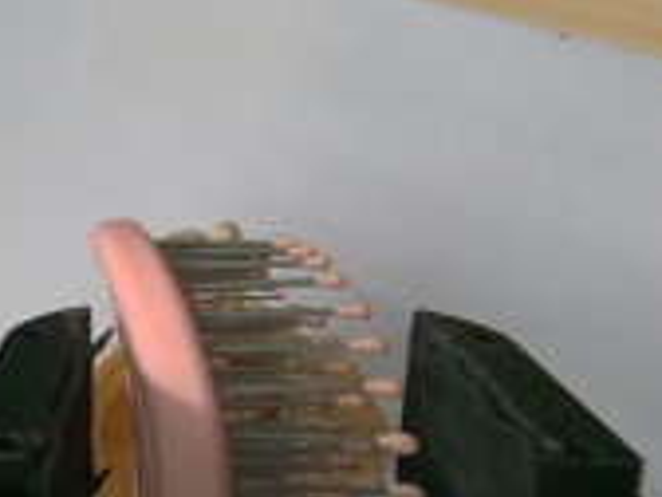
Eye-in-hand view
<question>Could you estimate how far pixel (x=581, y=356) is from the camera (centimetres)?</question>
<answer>About 29.2 centimetres.</answer>
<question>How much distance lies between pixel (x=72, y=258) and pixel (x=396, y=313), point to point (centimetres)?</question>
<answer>Roughly 15.4 centimetres.</answer>
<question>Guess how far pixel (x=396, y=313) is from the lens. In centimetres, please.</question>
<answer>Somewhere near 31.9 centimetres.</answer>
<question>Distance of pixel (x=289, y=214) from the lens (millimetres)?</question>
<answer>352 millimetres, roughly.</answer>
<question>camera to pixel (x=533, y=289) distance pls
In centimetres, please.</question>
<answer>Roughly 30.8 centimetres.</answer>
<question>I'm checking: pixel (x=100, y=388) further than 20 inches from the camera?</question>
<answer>No</answer>
